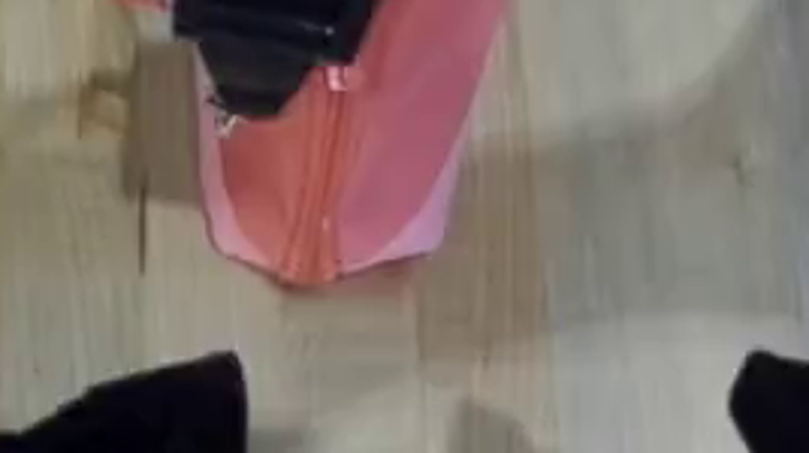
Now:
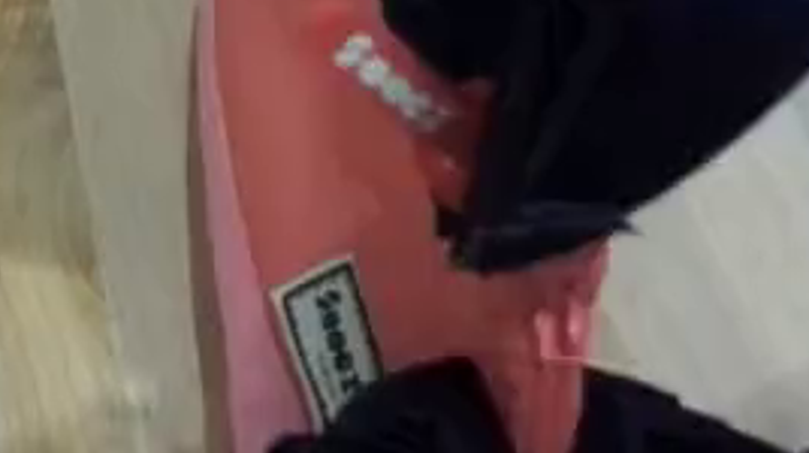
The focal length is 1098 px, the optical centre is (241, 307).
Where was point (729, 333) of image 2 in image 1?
[618, 85]
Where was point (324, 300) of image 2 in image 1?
hidden
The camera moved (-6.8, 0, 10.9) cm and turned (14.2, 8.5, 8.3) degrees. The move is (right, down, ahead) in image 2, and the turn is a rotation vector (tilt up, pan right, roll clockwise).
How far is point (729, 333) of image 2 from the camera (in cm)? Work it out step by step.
Match in image 1: (618, 85)
Lens distortion: small
Corrected for the turn = (618, 85) rotated by (-14.2, -8.5, -8.3) degrees = (423, 325)
Parallax in x = 423 - 729 = -306 px
Pixels from centre = 423 - 241 = 182 px
Depth = (focal length * move right - pixels from centre * move ahead) / parallax = (1098 * (-6.8) - 182 * 10.9) / (-306) = (-7466.4 - 1983.8) / (-306) = -9450.2 / (-306) = 30.9 cm
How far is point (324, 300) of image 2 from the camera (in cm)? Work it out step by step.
Match in image 1: hidden, so can't triangulate
Depth by eye ~ 21.2 cm
